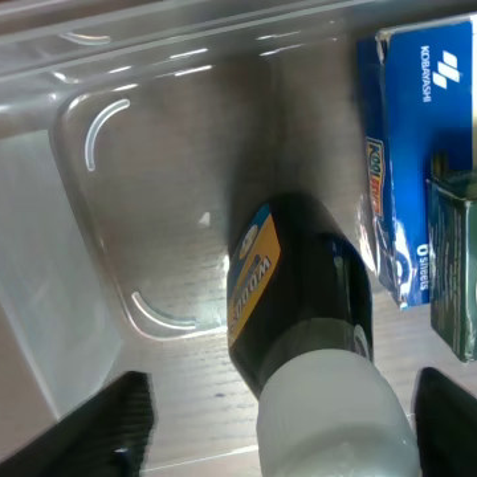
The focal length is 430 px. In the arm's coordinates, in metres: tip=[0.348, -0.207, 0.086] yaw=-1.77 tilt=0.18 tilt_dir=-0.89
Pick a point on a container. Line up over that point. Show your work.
Container: pixel (64, 125)
Spot straight below the gripper: (245, 248)
Gap right in the picture ≈ -0.069 m
Gap up in the picture ≈ 0.051 m
Picture right, in the arm's axes = (cos(yaw), sin(yaw)) = (cos(-1.77), sin(-1.77)) = (-0.198, -0.980)
Picture up, in the arm's axes = (-sin(yaw), cos(yaw)) = (0.980, -0.198)
Move = gap right · picture right + gap up · picture up = -0.069 · (-0.198, -0.980) + 0.051 · (0.980, -0.198) = (0.064, 0.058) m
Target = tip + move = (0.348, -0.207) + (0.064, 0.058) = (0.412, -0.149) m
Distance to move = √(0.064² + 0.058²) = 0.086 m
Lined up before moving (within 0.02 m)? 0.086 ≥ 0.02, so no
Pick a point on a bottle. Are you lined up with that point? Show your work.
Bottle: pixel (335, 431)
Spot straight below the gripper: (245, 248)
Gap right in the picture ≈ 0.009 m
Gap up in the picture ≈ 0.008 m (measured parallel to the ground, though from here the point appears below the landing spot)
Picture right, in the arm's axes = (cos(yaw), sin(yaw)) = (cos(-1.77), sin(-1.77)) = (-0.198, -0.980)
Picture up, in the arm's axes = (-sin(yaw), cos(yaw)) = (0.980, -0.198)
Move = gap right · picture right + gap up · picture up = 0.009 · (-0.198, -0.980) + 0.008 · (0.980, -0.198) = (0.006, -0.010) m
Target = tip + move = (0.348, -0.207) + (0.006, -0.010) = (0.354, -0.217) m
Distance to move = √(0.006² + (-0.010)²) = 0.012 m
Lined up (within 0.02 m)? 0.012 < 0.02, so yes
